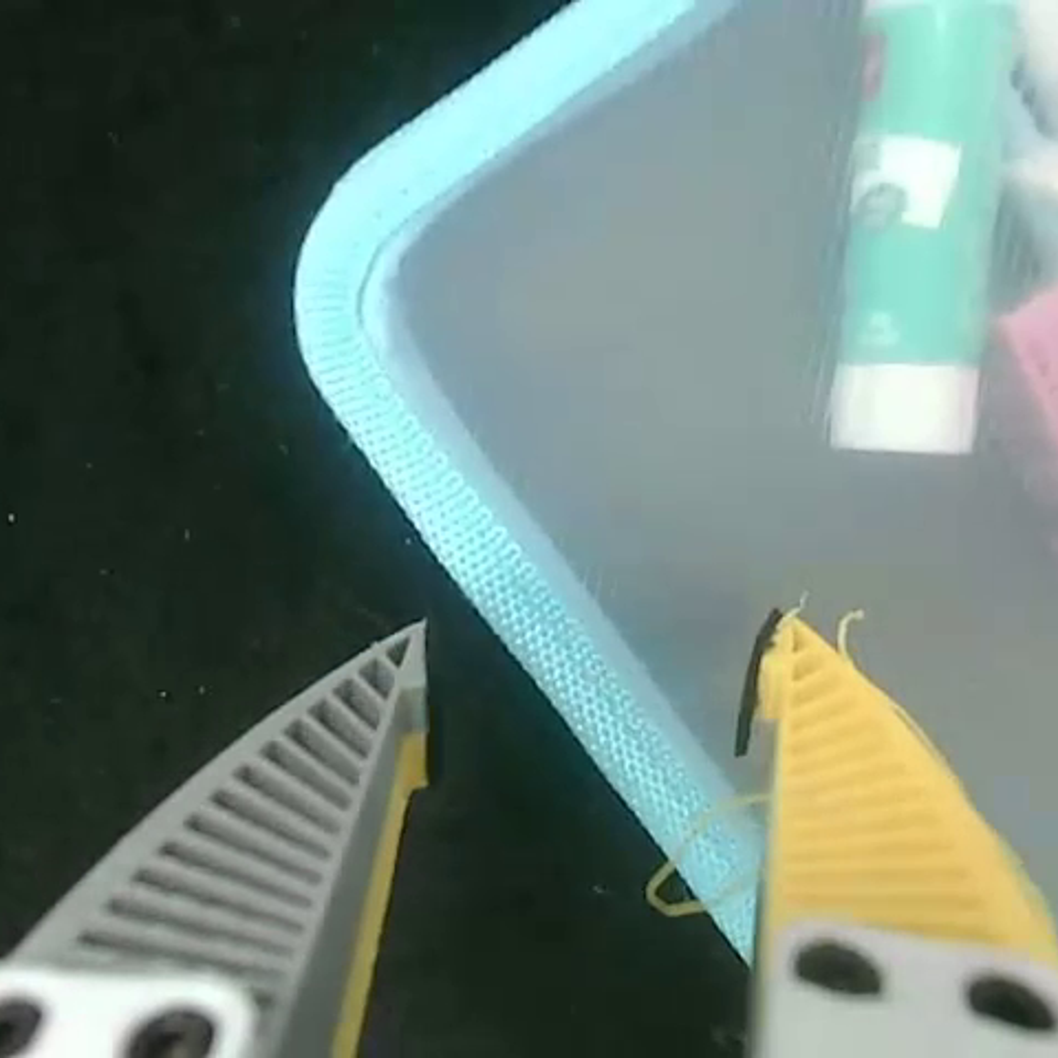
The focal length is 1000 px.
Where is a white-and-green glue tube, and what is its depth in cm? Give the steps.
Location: (940, 56)
Edges: (851, 218), (992, 230)
Apparent span = sqrt((992 - 851)^2 + (230 - 218)^2) = 142 px
True span: about 2.1 cm
Depth = focal length * true span / apparent span = 1000 * 2.1 / 142 = 14.8 cm
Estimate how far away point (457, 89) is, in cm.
15.0
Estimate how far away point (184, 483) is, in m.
0.154
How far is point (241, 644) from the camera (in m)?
0.156
